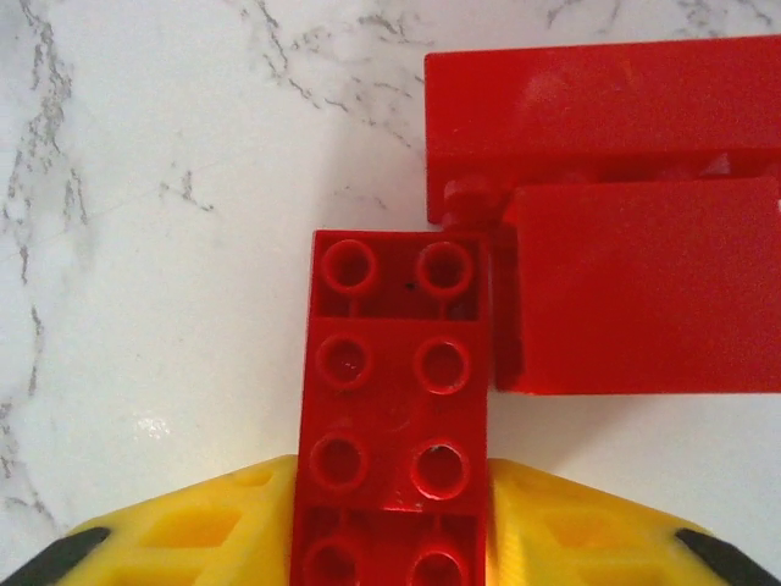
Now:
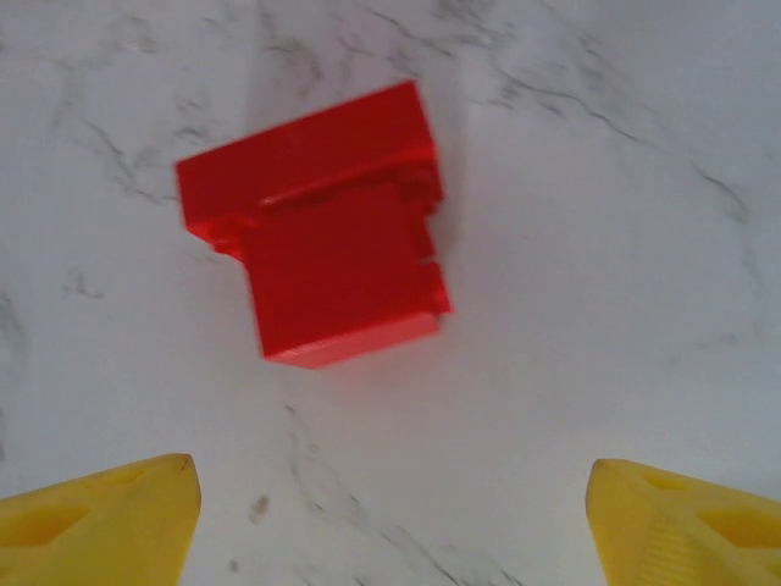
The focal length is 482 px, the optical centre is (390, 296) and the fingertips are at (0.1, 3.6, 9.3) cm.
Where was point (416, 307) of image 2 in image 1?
[776, 379]
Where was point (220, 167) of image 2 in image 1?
[499, 79]
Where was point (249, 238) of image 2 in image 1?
[525, 203]
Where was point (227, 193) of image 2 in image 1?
[507, 121]
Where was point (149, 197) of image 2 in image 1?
[307, 94]
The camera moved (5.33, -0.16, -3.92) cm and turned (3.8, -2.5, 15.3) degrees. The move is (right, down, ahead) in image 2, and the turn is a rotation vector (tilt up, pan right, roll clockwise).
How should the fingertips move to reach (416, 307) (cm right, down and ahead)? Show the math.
Match in image 1: (776, 379)
Lens distortion: small
Corrected for the turn = (776, 379) rotated by (-3.8, 2.5, -15.3) degrees = (827, 303)
Shift in x = 827 - 416 = 411 px
Pixels from centre = 827 - 390 = 437 px
Depth = (focal length * move right - pixels from centre * move ahead) / shift = (482 * 5.33 - 437 * (-3.92)) / 411 = (2569.06 - (-1713.04)) / 411 = 4282.1 / 411 = 10.4 cm
Right of the camera = (x - centre x) * depth / focal length = (416 - 390) * 10.4 / 482 = 0.6 cm
Down from the camera = (y - centre y) * depth / focal length = (307 - 296) * 10.4 / 482 = 0.2 cm
From the fingertips = (right, down, depth) - fingertips = (0.6, 0.2, 10.4) - (0.1, 3.6, 9.3) = (0.5, -3.4, 1.1) cm
Between the fingers? no
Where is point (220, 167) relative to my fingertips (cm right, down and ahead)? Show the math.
Match in image 1: (499, 79)
Lens distortion: small
Corrected for the turn = (499, 79) rotated by (-3.8, 2.5, -15.3) degrees = (462, 91)
Shift in x = 462 - 220 = 242 px
Pixels from centre = 462 - 390 = 72 px
Depth = (focal length * move right - pixels from centre * move ahead) / shift = (482 * 5.33 - 72 * (-3.92)) / 242 = (2569.06 - (-282.24)) / 242 = 2851.3 / 242 = 11.8 cm
Right of the camera = (x - centre x) * depth / focal length = (220 - 390) * 11.8 / 482 = -4.2 cm
Down from the camera = (y - centre y) * depth / focal length = (167 - 296) * 11.8 / 482 = -3.2 cm
From the fingertips = (right, down, depth) - fingertips = (-4.2, -3.2, 11.8) - (0.1, 3.6, 9.3) = (-4.3, -6.8, 2.5) cm
Between the fingers? no
